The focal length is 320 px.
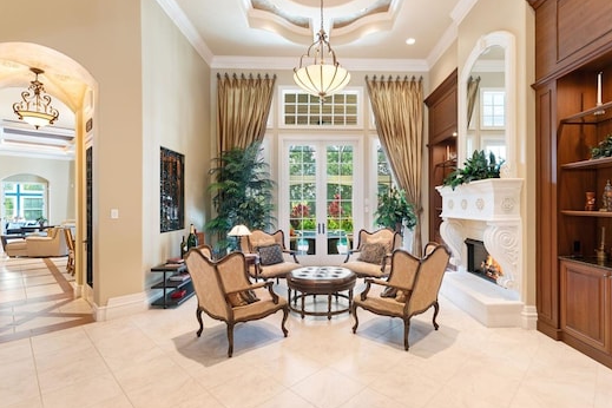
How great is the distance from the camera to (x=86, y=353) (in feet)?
10.6

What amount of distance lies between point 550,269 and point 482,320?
0.92 metres

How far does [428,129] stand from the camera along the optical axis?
6.41 m

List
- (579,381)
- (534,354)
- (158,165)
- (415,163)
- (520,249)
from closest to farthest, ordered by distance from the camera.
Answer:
1. (579,381)
2. (534,354)
3. (520,249)
4. (158,165)
5. (415,163)

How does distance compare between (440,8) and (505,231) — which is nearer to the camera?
(505,231)

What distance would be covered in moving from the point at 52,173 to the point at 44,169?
0.99 ft

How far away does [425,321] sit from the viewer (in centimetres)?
373

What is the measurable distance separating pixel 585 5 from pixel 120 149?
5.26 m

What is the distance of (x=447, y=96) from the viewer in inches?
218

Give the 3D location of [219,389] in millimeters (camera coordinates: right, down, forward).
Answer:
(-645, 1424, 2494)

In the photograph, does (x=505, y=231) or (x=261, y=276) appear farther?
(x=261, y=276)

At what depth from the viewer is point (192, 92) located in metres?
5.88

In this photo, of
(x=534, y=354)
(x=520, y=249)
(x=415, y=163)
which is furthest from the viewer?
(x=415, y=163)

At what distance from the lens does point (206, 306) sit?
3359 millimetres

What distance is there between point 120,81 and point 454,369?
4.90 metres

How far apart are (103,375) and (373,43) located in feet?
20.2

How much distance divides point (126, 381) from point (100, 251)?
196cm

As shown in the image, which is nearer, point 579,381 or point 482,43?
point 579,381

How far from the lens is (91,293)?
484 centimetres

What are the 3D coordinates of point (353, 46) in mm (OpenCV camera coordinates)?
(930, -3012, 5983)

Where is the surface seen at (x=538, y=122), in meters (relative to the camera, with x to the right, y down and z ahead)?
(2.60, -0.91, 3.32)

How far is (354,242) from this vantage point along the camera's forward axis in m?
6.67

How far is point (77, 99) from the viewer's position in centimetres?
532
